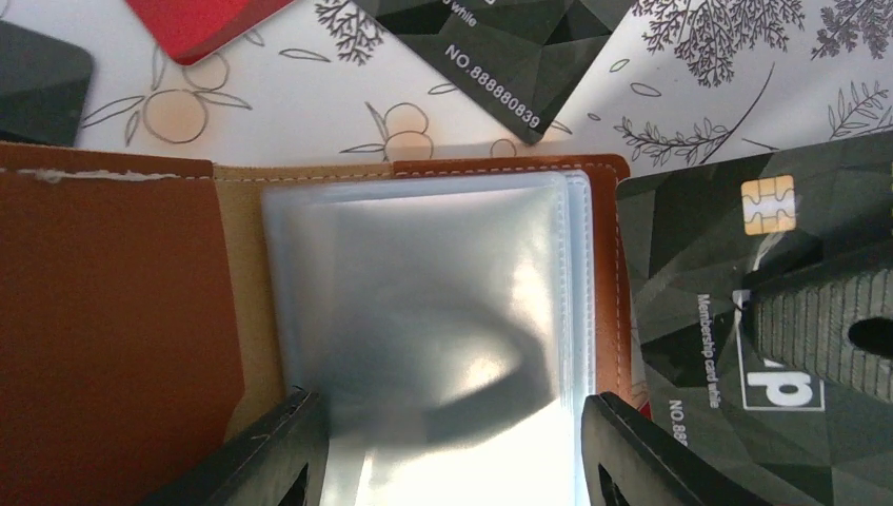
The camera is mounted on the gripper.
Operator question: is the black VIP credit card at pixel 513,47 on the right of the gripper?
Yes.
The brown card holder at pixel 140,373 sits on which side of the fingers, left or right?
left
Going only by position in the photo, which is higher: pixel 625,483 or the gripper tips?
The gripper tips.
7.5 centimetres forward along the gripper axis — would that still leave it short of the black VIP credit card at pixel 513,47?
No.
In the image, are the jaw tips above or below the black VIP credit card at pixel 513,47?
Below.
